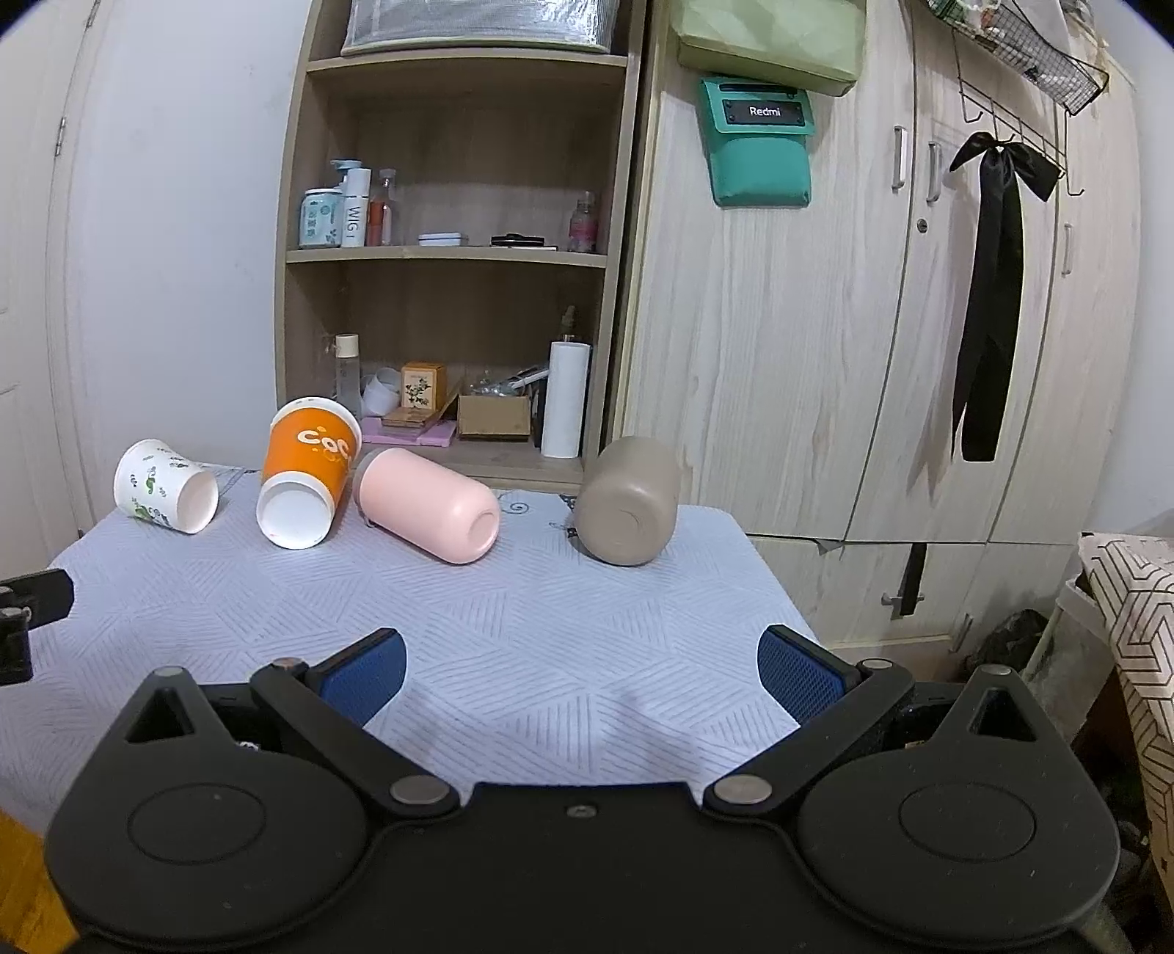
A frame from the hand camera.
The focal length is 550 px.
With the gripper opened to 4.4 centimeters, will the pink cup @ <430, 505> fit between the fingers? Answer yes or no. No
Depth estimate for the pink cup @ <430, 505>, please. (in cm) 36.7 centimeters
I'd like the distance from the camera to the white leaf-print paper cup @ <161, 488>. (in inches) 13.1 inches
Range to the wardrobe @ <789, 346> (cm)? 66.4 centimeters
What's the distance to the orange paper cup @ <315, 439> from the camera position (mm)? 396 millimeters
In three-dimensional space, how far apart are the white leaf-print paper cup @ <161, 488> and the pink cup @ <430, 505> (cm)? 22.5 centimeters
